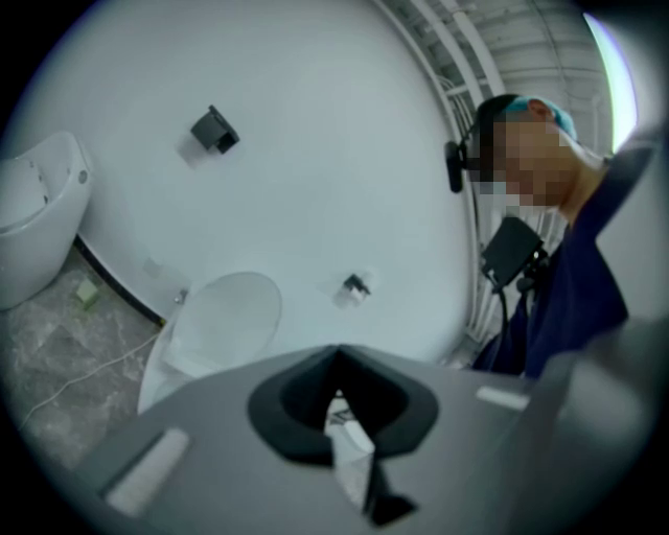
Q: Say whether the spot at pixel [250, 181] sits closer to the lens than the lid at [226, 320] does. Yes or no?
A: No.
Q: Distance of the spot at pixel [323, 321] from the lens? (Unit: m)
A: 1.071 metres.
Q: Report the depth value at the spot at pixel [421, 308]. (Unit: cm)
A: 156.5 centimetres.
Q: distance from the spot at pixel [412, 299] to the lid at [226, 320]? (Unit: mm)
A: 1465 millimetres.
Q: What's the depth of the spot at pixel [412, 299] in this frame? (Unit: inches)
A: 55.5 inches.
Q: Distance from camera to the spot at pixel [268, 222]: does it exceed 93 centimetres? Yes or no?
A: No.
